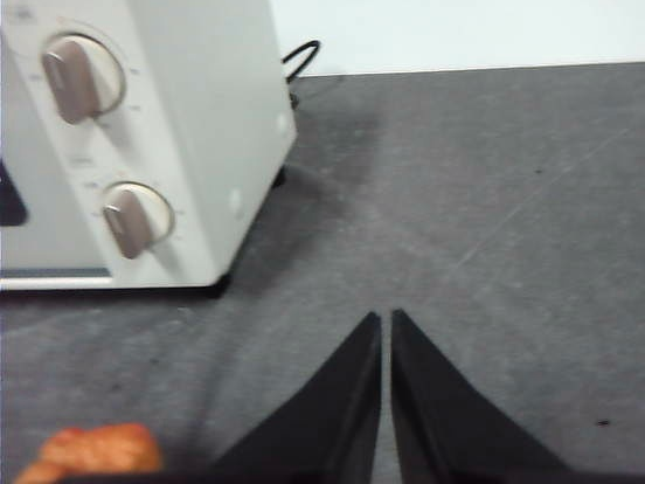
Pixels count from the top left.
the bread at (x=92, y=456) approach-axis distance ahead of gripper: 0.053 m
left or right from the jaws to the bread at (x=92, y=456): Left
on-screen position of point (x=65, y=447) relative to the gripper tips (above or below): Below
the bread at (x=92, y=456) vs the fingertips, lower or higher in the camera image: Lower
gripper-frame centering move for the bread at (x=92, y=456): Left by 0.115 m; down by 0.096 m
